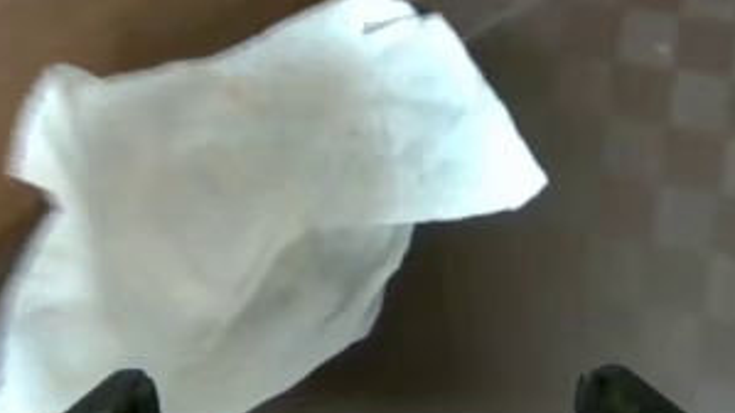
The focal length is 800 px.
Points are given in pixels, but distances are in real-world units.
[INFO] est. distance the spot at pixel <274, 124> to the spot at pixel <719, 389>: 10.2 cm
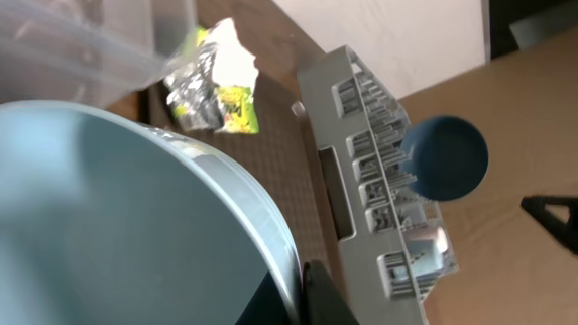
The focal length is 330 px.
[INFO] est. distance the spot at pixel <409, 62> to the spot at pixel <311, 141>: 54.0 cm
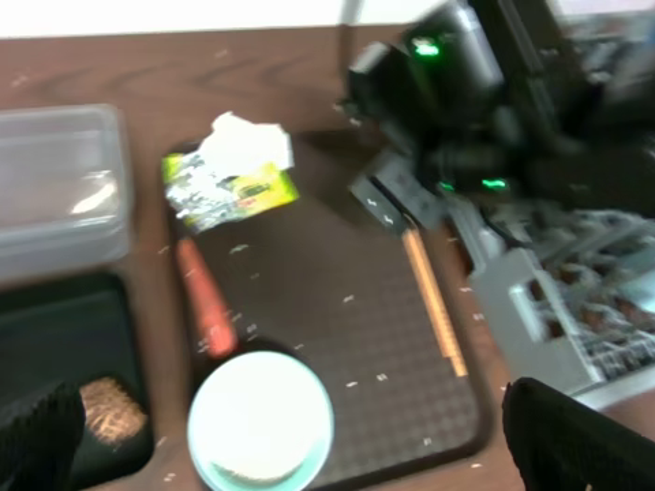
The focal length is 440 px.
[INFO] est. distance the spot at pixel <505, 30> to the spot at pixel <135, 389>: 39.7 cm
